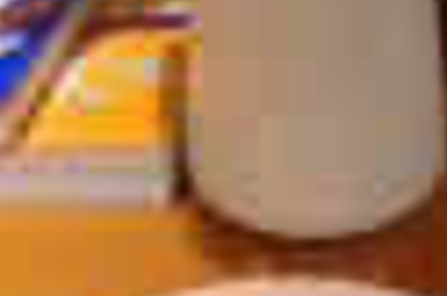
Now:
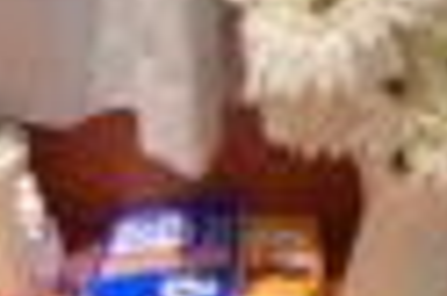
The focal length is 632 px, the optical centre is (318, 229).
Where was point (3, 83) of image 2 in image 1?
out of view
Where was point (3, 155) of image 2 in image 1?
out of view
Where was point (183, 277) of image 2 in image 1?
out of view
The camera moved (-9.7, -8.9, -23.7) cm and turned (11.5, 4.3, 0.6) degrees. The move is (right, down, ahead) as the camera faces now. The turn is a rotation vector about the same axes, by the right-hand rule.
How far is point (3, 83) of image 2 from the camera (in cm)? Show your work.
Match in image 1: out of view, so can't triangulate
Depth by eye ≈ 50.0 cm
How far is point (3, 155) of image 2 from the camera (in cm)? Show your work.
Match in image 1: out of view, so can't triangulate
Depth by eye ≈ 50.2 cm
